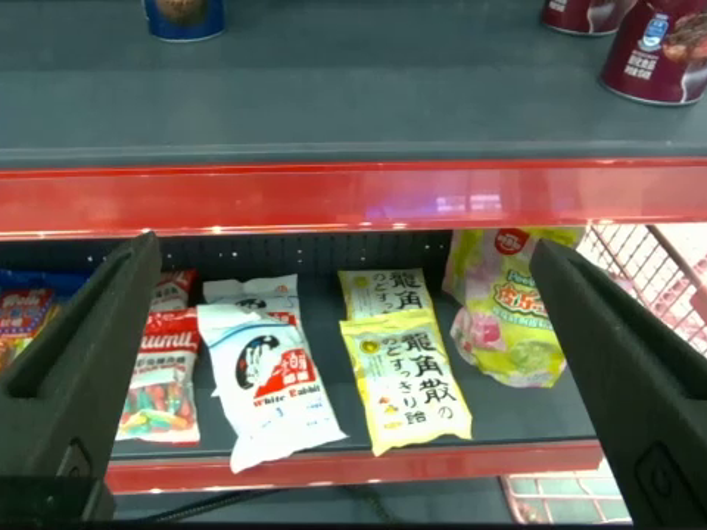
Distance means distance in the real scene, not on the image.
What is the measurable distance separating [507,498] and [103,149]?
92.5 cm

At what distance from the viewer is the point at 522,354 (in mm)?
613

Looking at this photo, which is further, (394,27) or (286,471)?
(286,471)

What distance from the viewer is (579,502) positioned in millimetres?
914

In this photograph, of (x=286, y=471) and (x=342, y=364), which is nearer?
(x=286, y=471)

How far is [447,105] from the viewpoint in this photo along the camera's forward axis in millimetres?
323

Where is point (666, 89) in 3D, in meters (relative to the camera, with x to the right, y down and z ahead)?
(0.202, -0.114, 0.335)

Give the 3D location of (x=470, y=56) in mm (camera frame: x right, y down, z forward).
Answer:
(90, -162, 390)

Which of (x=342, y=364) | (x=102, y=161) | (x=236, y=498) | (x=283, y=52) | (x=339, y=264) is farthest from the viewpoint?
(x=236, y=498)

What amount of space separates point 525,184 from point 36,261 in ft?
2.21

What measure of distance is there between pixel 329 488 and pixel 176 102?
77.6 centimetres

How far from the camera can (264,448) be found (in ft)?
1.73

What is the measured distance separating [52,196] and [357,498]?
2.617 feet

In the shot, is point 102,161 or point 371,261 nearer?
point 102,161

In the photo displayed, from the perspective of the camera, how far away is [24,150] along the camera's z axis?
0.26 metres

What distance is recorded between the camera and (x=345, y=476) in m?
0.57

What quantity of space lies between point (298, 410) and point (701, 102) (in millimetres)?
454

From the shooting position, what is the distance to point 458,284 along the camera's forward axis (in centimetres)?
71.9

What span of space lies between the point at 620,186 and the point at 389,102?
14.7 centimetres

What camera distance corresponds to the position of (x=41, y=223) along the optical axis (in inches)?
10.24

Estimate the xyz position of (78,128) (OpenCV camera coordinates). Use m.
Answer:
(-0.167, -0.082, 0.282)

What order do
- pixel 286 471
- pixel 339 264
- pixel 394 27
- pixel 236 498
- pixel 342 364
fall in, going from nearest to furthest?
1. pixel 394 27
2. pixel 286 471
3. pixel 342 364
4. pixel 339 264
5. pixel 236 498

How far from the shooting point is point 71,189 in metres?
0.26
